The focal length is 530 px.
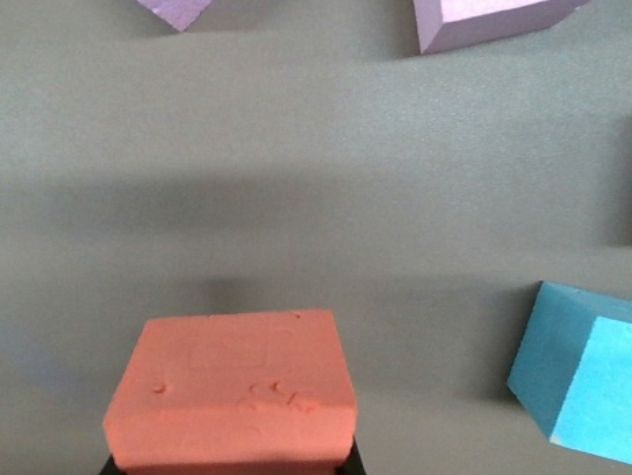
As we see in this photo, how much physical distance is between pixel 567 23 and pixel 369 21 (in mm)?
90

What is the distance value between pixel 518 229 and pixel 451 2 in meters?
0.120

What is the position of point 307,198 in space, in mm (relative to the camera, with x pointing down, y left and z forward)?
(-20, 5, 271)

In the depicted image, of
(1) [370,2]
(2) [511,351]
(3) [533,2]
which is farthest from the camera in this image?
(2) [511,351]

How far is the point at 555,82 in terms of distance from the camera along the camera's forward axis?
25.7 centimetres

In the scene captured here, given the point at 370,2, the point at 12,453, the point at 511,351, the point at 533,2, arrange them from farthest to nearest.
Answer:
the point at 12,453, the point at 511,351, the point at 370,2, the point at 533,2

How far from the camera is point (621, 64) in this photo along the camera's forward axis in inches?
10.01

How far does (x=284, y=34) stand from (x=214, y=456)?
20.3 cm

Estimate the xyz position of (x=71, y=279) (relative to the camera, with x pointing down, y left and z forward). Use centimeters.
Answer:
(2.4, 13.8, 28.5)

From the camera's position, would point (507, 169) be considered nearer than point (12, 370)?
Yes

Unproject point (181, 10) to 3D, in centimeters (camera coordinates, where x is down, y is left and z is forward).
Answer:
(-10.4, 6.2, 24.0)

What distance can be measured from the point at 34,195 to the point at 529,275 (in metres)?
0.265

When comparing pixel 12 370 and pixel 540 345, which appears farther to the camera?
pixel 12 370

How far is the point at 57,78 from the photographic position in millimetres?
267

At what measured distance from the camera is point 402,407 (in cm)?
28.7

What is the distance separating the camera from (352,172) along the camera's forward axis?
268mm

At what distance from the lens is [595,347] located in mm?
217

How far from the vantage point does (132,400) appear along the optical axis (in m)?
0.125

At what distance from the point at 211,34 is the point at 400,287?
15.9 centimetres

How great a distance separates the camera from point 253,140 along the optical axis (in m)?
0.268

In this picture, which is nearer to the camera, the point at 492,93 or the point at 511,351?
the point at 492,93

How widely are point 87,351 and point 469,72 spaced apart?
25.2 cm

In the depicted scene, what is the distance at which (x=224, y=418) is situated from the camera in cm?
12.2
